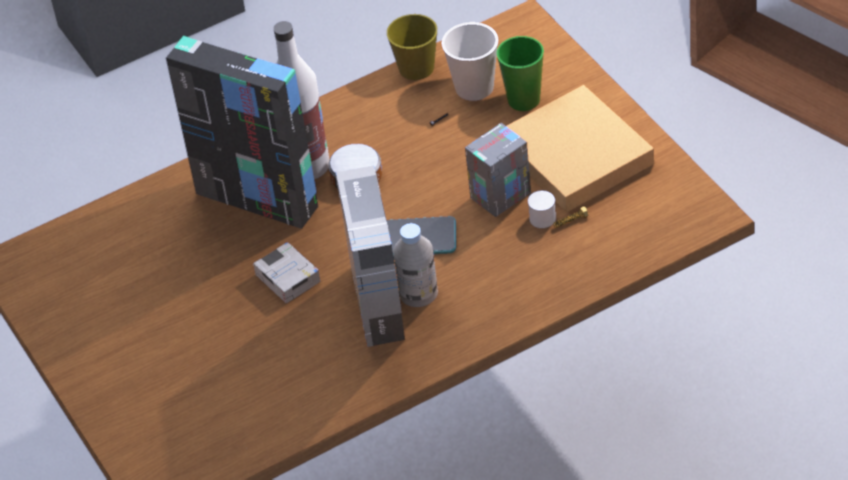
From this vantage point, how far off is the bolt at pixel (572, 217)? 3.88 metres
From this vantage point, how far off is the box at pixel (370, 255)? 3.60 metres
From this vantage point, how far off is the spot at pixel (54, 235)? 3.97 metres
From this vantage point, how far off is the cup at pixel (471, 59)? 4.01 metres
